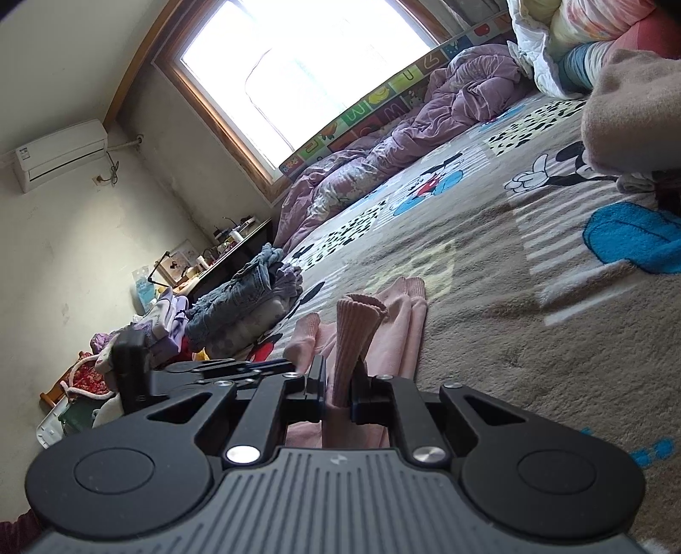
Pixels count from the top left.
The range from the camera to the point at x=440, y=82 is 1.2 m.
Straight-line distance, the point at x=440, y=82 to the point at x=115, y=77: 2.3 m.
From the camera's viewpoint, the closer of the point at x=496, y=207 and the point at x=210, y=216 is the point at x=496, y=207.
